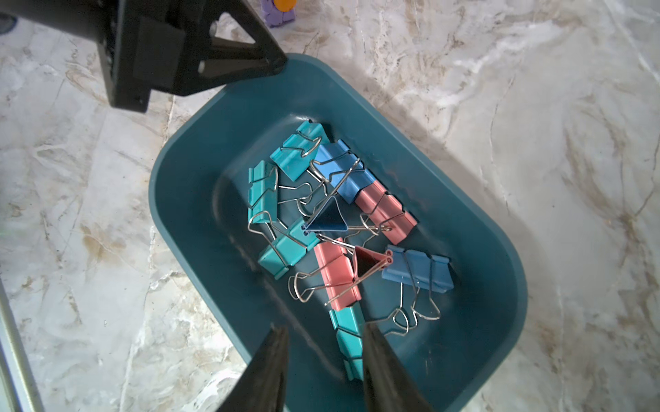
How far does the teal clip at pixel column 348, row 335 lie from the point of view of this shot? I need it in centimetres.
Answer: 18.7 cm
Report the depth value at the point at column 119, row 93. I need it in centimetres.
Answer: 9.9 cm
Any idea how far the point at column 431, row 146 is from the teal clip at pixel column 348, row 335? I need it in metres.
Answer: 0.175 m
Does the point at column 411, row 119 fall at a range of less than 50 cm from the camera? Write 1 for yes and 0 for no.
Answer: 1
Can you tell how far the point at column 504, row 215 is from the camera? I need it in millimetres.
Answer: 202 mm
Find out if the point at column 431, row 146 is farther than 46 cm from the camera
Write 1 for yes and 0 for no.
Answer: 0
